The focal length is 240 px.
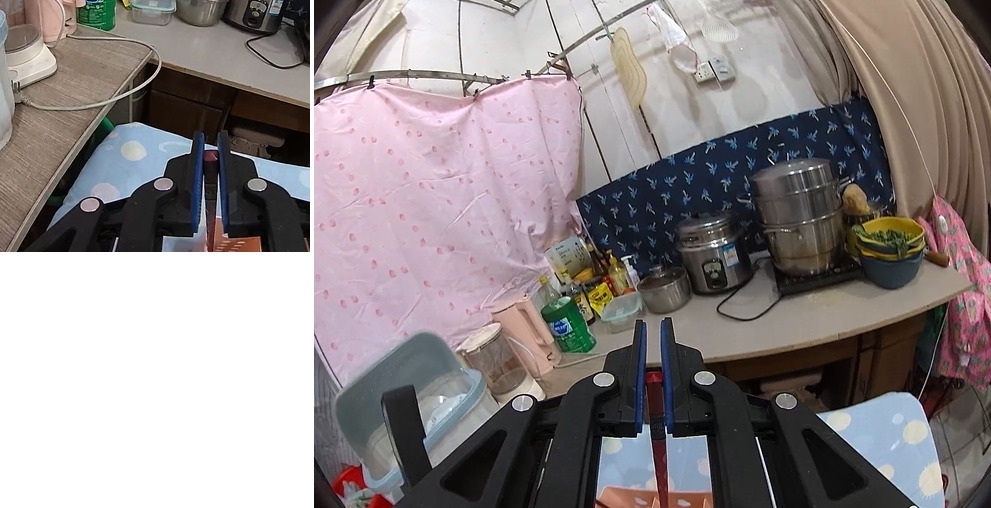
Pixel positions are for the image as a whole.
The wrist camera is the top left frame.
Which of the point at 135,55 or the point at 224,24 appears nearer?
the point at 135,55

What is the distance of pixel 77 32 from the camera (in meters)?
0.599

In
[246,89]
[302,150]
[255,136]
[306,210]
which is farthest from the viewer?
[255,136]

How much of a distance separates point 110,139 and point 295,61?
625mm

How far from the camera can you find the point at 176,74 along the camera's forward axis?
744 millimetres

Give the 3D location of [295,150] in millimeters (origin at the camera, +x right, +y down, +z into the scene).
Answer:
(666, 148, 1024)

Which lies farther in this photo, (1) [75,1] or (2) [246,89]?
(2) [246,89]

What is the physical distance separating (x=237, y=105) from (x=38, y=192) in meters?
0.621

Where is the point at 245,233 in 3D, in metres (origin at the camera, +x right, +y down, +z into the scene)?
(0.025, 0.035, 0.066)

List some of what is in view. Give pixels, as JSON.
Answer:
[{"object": "dark-handled utensil", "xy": [210, 179]}]

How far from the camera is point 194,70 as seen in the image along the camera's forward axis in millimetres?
583

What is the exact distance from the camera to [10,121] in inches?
12.68

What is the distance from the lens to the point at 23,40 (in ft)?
1.468

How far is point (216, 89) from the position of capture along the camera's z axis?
0.735 metres

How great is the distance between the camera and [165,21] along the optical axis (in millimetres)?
714

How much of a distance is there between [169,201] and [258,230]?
30 mm

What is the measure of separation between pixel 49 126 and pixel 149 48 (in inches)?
12.66

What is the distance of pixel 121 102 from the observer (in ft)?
2.285
